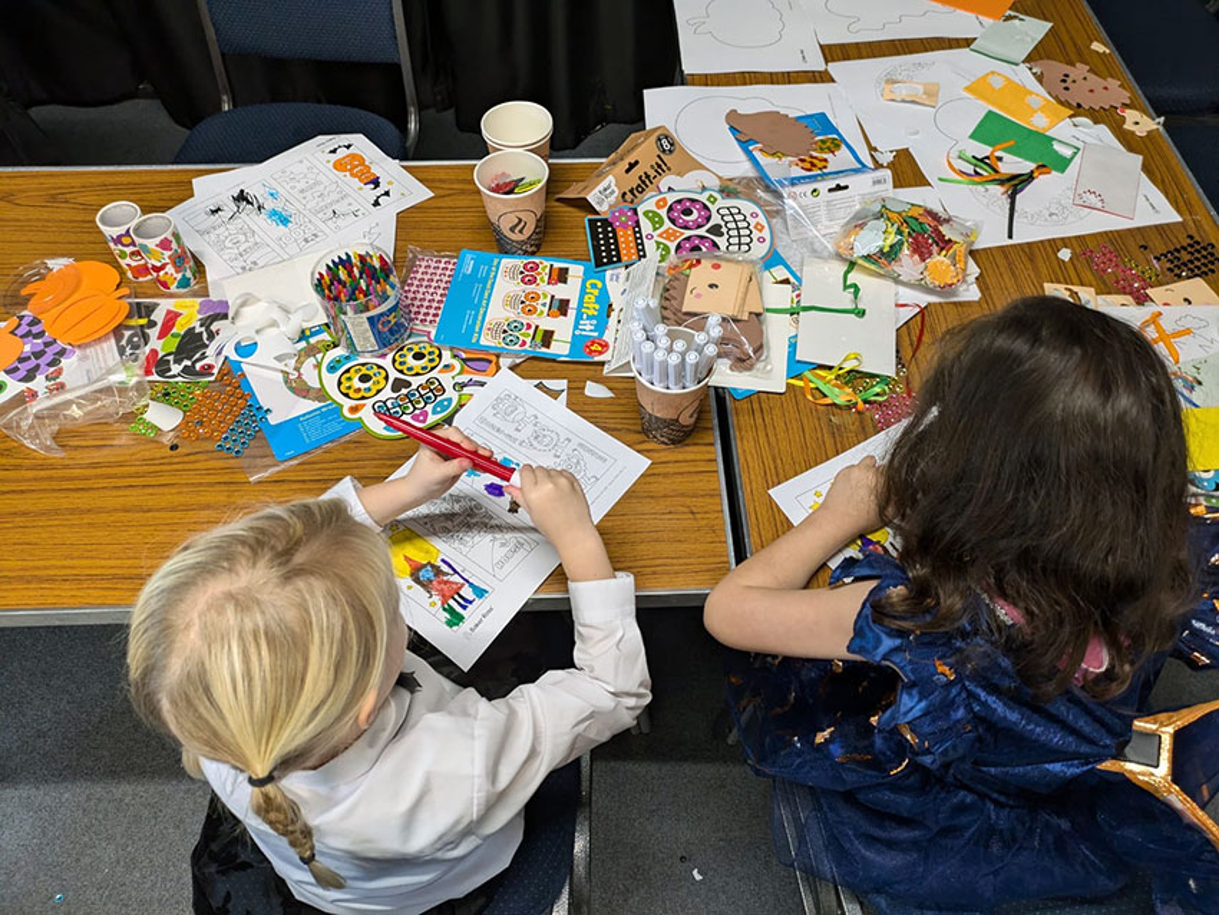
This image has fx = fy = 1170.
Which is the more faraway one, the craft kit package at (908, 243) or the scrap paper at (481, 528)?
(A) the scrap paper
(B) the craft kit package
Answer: B
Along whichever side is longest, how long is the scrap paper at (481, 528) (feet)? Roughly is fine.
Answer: 1 ft
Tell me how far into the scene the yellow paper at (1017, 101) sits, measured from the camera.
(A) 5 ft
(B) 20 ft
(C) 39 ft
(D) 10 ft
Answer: A
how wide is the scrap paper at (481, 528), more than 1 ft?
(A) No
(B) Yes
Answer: A
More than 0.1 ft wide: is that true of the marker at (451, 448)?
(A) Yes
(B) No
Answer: B
